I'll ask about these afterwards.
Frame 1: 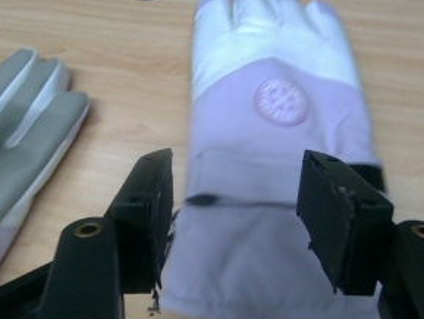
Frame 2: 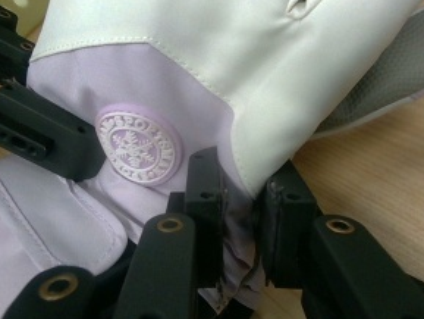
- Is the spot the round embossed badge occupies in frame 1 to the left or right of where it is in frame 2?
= right
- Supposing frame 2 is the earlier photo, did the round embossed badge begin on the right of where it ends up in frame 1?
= no
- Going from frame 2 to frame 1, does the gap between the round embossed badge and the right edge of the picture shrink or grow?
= shrink
